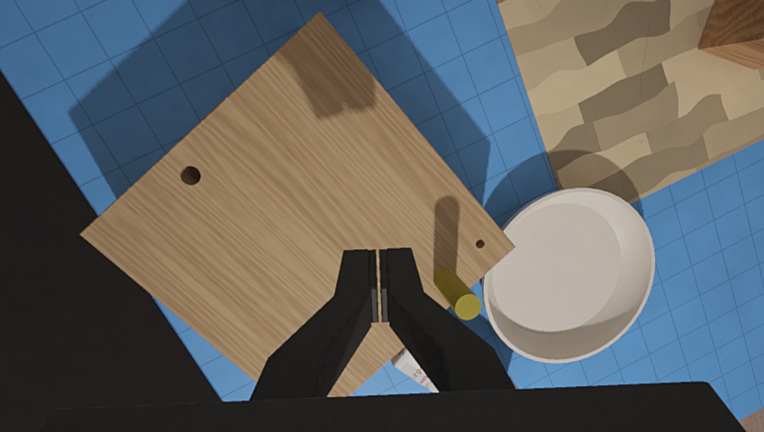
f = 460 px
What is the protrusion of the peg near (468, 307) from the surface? 35 mm.
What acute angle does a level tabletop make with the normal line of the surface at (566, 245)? 90°.
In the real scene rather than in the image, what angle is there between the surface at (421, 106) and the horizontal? 0°.
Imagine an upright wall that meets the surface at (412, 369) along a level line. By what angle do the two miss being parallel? 90°.
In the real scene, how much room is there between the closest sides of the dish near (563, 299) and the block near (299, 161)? 4 mm.
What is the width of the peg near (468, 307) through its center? 12 mm.
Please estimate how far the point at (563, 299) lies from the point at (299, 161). 200 mm.
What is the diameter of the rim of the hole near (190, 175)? 9 mm.
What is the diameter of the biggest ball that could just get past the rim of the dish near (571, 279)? 109 mm.
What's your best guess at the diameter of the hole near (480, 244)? 5 mm.
